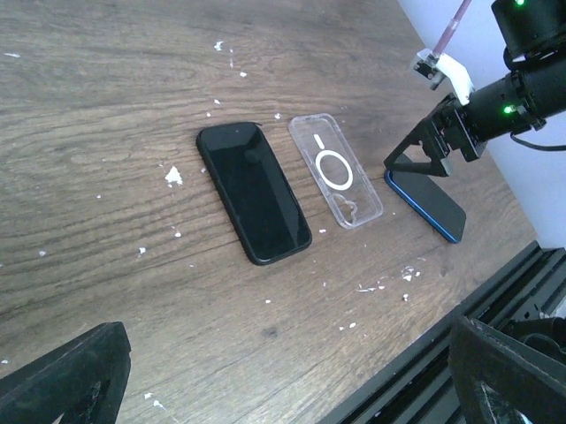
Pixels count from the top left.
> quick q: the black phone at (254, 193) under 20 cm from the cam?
No.
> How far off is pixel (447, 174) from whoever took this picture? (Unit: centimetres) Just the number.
37.9
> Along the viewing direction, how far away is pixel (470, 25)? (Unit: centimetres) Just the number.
69.1
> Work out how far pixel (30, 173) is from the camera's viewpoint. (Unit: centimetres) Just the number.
26.7
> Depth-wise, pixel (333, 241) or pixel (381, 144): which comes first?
pixel (333, 241)
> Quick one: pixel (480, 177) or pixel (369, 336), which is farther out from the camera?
pixel (480, 177)
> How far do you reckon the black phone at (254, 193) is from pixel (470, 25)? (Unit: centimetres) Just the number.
63.8
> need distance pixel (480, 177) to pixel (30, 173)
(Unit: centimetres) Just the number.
64.5
